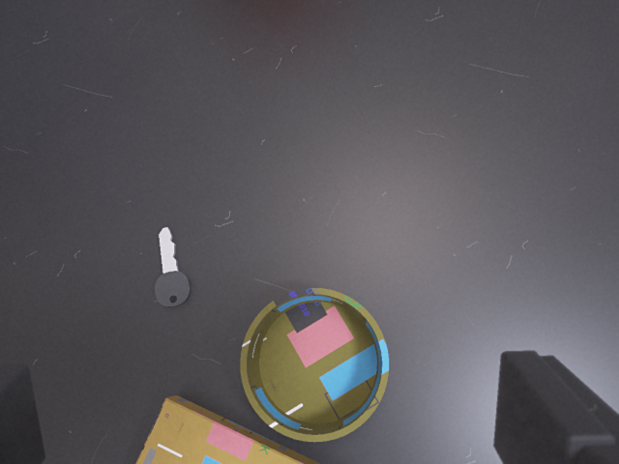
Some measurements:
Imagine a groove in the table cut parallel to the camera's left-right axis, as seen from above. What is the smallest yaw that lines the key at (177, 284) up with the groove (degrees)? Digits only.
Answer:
80
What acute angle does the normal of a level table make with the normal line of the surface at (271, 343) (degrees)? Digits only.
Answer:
0
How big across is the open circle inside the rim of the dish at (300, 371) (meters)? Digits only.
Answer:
0.061
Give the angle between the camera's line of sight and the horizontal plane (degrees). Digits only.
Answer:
76
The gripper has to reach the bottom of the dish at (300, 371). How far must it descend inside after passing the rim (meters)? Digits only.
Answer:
0.024
